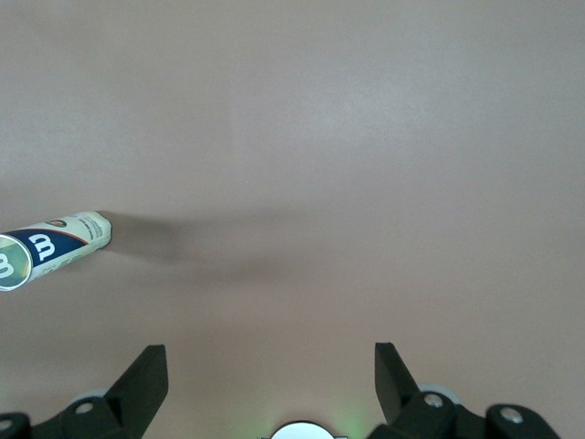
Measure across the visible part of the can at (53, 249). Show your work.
Actual span ~ 7.2 cm
Opposite edges: (46, 222), (58, 268)
Span in the image = sqrt((58 - 46)**2 + (268 - 222)**2) = 48 px
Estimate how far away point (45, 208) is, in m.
0.656
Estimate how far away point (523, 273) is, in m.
0.643
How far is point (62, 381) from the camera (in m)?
0.723
